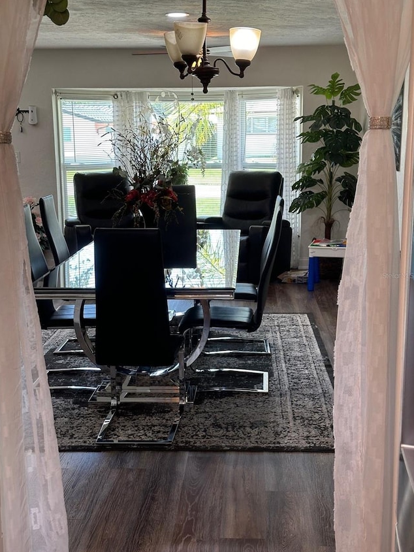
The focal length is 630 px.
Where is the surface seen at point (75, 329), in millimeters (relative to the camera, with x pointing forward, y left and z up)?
(3541, 736, -299)

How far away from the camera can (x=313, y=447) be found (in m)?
3.01

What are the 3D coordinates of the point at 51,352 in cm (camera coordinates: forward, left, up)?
(444, 109, -54)

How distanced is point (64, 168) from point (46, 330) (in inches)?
123

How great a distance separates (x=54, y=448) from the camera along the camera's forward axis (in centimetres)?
200

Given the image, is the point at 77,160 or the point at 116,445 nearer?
the point at 116,445

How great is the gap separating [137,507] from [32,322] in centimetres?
104

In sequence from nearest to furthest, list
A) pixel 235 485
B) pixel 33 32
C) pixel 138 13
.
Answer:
pixel 33 32, pixel 235 485, pixel 138 13

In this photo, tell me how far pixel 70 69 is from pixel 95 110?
546mm

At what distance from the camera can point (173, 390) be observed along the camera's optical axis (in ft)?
11.8

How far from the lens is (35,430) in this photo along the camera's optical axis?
6.42 feet

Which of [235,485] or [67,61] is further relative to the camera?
[67,61]

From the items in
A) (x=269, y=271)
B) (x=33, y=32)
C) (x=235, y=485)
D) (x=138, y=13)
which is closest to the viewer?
(x=33, y=32)

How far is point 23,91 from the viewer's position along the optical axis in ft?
23.2

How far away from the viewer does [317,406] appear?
348 cm

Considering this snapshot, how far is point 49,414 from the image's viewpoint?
1.98 meters

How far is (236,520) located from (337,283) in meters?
4.26

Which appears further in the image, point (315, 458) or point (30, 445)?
point (315, 458)

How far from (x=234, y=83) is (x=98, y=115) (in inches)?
65.6

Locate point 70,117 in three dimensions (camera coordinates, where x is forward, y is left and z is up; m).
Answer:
(7.46, 1.61, 1.86)

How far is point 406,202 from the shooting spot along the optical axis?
5.72 feet

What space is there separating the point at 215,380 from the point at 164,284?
116cm

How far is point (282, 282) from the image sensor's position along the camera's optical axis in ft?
21.6
